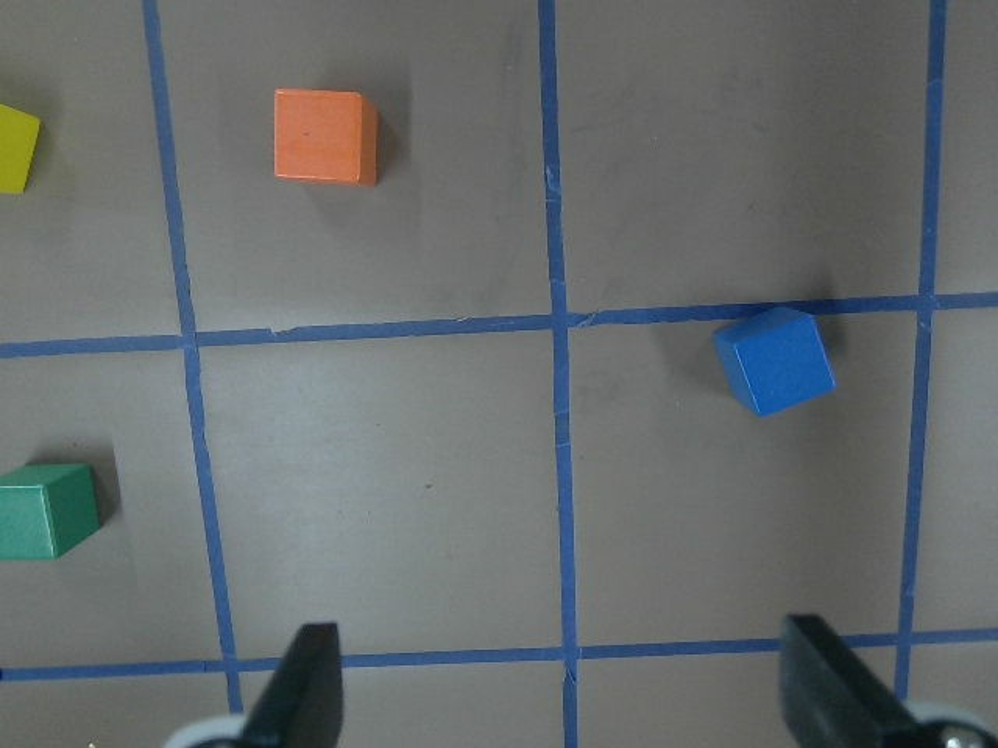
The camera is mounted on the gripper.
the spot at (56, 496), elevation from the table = 40 mm
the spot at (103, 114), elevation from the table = 0 mm
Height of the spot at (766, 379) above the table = 52 mm
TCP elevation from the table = 324 mm
